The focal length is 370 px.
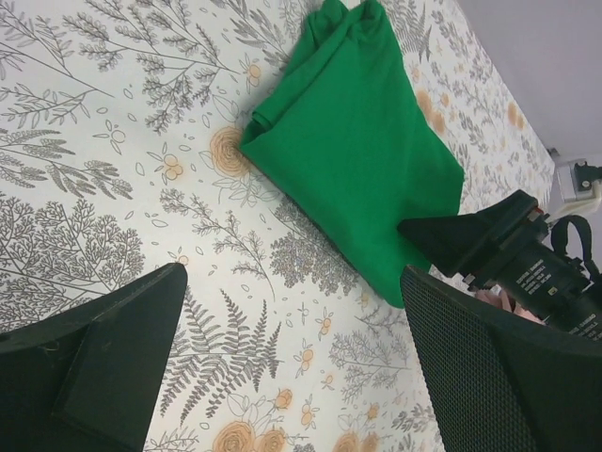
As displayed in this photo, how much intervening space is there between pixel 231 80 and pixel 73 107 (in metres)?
0.12

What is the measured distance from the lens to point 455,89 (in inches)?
20.23

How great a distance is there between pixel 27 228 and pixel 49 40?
0.11 meters

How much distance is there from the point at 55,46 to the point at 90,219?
0.10 m

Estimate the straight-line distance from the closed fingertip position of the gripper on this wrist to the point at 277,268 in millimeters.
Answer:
175

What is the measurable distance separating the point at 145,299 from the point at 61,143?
6.20 inches

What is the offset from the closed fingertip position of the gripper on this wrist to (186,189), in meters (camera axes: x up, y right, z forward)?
(0.047, -0.076, 0.119)

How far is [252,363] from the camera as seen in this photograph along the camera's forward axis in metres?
0.31

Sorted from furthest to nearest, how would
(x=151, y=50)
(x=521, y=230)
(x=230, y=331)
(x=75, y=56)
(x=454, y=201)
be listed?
(x=454, y=201) > (x=521, y=230) > (x=230, y=331) > (x=151, y=50) > (x=75, y=56)

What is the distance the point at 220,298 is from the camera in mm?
287

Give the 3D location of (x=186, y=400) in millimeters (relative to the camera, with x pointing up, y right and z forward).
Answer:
(-127, -79, 271)

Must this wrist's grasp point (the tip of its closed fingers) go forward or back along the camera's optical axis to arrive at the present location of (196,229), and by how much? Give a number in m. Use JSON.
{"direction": "forward", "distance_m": 0.124}

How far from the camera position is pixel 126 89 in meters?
0.24

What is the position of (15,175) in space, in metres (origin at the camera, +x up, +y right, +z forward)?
(0.030, -0.155, 0.204)

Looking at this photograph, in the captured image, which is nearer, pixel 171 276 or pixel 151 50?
pixel 171 276

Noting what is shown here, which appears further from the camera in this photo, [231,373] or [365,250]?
[365,250]

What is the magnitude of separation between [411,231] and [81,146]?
0.30 meters

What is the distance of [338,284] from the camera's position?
371 mm

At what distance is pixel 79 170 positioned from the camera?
224 mm

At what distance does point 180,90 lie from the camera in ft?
0.86

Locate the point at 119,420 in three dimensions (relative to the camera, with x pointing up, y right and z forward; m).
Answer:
(-0.051, -0.046, 0.097)

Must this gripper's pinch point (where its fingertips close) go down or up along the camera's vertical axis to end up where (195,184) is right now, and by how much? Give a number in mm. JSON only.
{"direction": "up", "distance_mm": 51}

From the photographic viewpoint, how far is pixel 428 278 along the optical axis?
0.12m

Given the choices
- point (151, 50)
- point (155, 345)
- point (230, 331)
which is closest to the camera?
point (155, 345)

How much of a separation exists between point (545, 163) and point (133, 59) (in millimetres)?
820

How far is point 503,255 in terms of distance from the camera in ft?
1.06

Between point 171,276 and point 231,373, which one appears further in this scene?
point 231,373
